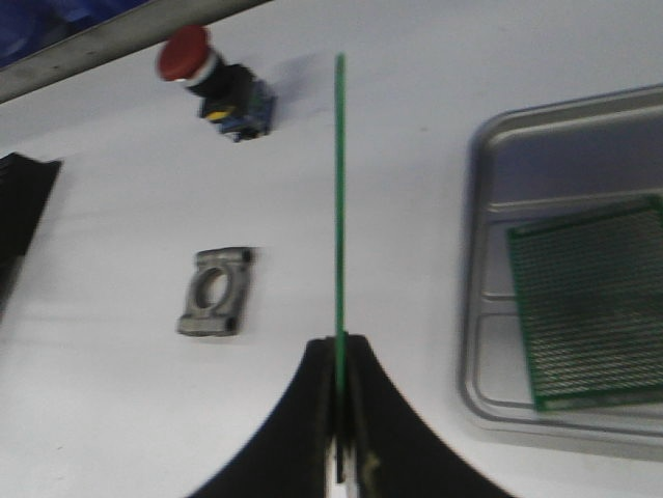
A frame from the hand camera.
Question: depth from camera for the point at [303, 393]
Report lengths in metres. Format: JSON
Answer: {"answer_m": 0.089}

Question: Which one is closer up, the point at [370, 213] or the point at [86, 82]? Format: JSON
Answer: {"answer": "point at [370, 213]"}

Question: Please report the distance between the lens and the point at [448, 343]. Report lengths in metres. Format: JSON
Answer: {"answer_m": 0.233}

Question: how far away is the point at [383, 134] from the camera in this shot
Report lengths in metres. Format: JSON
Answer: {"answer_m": 0.297}

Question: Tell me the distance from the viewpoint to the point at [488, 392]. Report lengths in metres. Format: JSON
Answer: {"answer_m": 0.213}

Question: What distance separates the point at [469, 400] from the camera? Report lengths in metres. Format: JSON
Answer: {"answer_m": 0.217}

